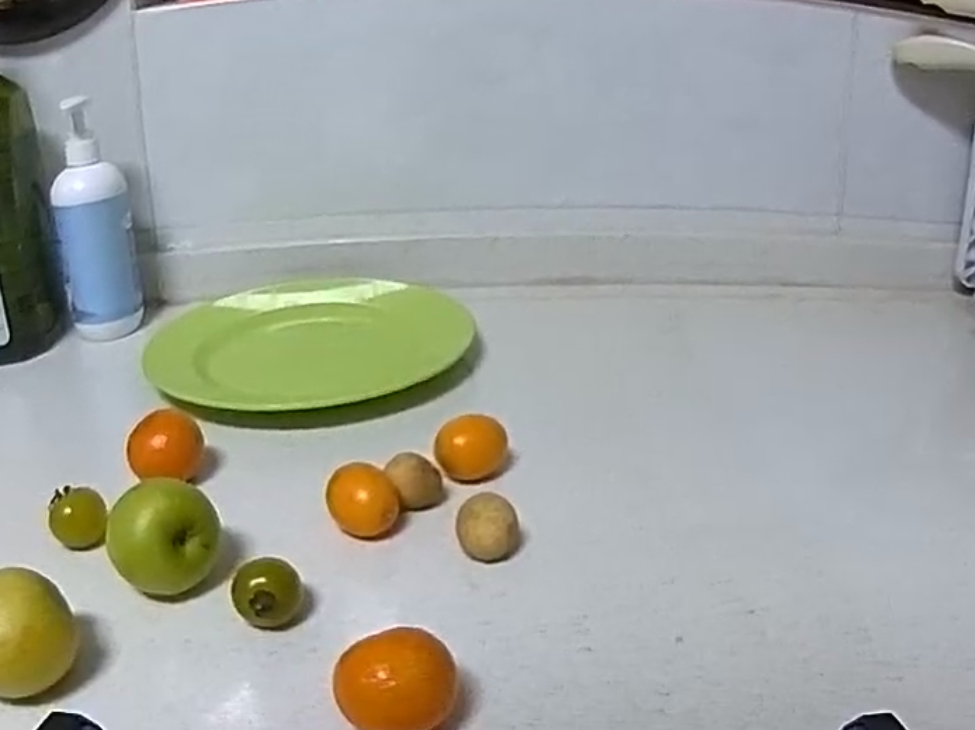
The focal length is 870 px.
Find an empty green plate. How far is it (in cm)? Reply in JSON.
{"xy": [309, 348], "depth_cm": 57.7}
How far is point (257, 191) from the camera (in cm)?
66.5
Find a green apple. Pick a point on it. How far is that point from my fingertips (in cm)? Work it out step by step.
Where the fingertips would meet: at (475, 698), depth: about 12.9 cm
Green apple: at (165, 534), depth: about 33.5 cm
Ahead = object depth - fingertip depth = 33.5 - 12.9 = 20.6 cm
Right of the fingertips: about -12.4 cm
Down from the fingertips: about -0.6 cm
Straight-line distance = sqrt(ahead^2 + right^2 + down^2) = sqrt(20.6^2 + (-12.4)^2 + (-0.6)^2) = 24.1 cm
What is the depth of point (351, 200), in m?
0.67
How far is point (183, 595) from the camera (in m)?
0.35
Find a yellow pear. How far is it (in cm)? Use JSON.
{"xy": [13, 633], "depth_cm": 27.7}
